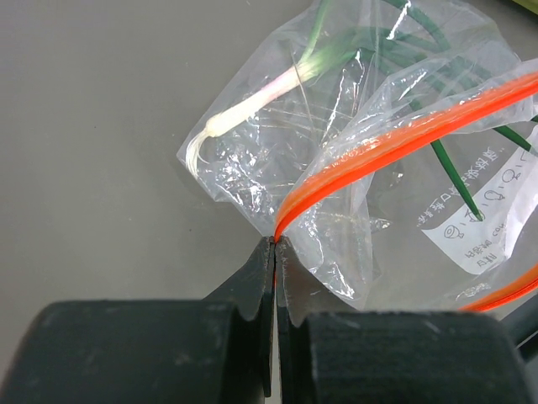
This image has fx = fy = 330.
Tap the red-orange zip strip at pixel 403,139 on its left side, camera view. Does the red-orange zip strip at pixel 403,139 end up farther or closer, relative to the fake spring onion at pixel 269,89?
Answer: Farther
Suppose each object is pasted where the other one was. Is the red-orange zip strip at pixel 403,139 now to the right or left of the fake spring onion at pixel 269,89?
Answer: Left
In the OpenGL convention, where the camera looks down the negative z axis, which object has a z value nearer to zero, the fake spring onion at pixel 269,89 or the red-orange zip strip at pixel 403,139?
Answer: The red-orange zip strip
